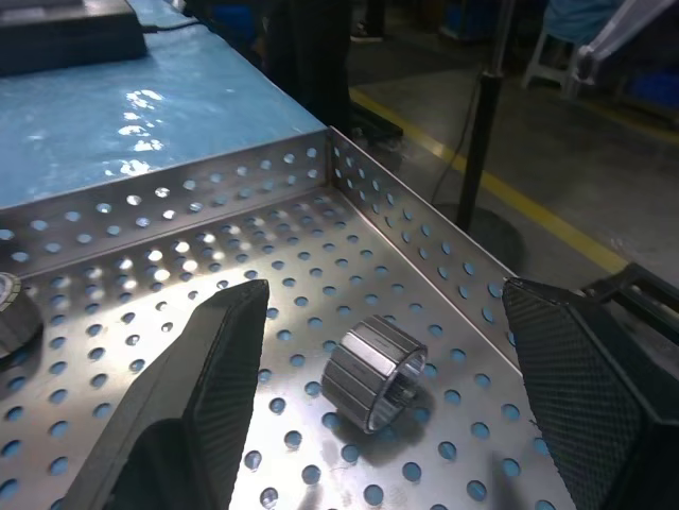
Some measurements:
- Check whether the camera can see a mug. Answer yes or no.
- no
- What distance is the steel tray at x=211, y=180 from the camera at? Not visible? Then just say "n/a".
- 238 millimeters
